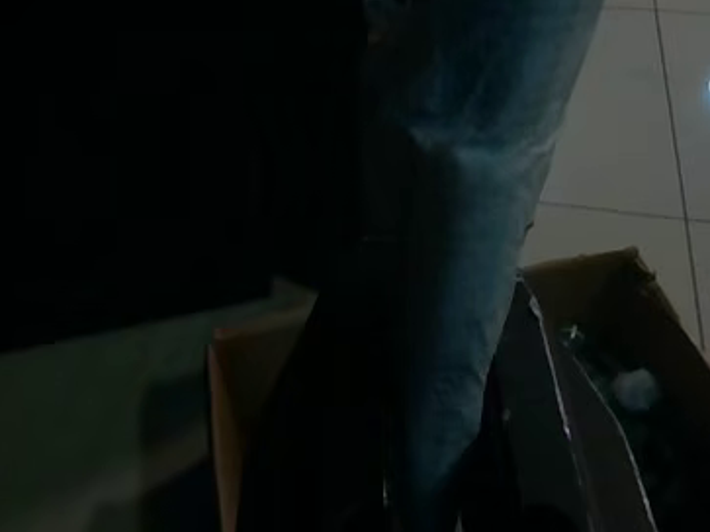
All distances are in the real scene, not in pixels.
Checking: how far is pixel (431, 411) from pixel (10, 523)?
Roughly 35.0 inches.

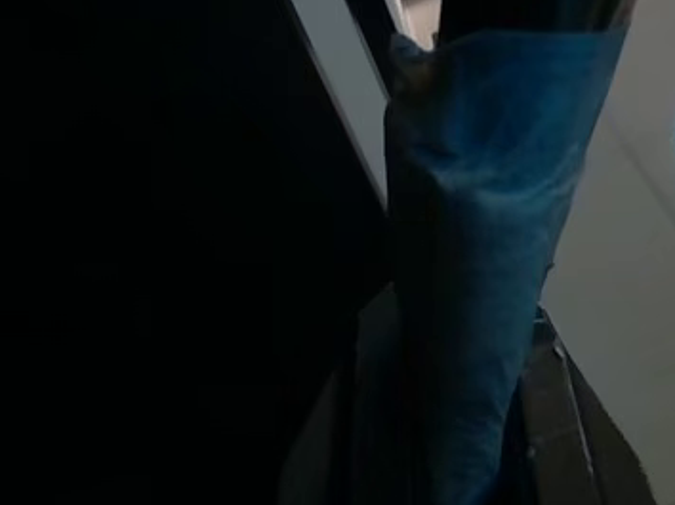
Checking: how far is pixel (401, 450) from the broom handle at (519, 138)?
Roughly 1.2 inches.

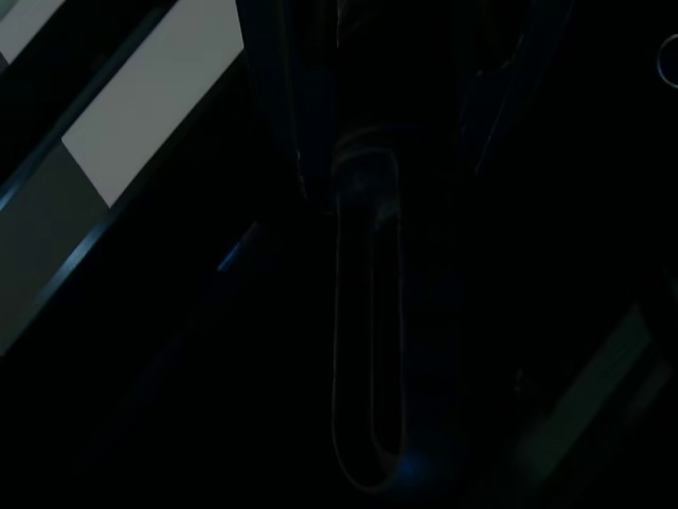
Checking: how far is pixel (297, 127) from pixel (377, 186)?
Roughly 0.6 inches.

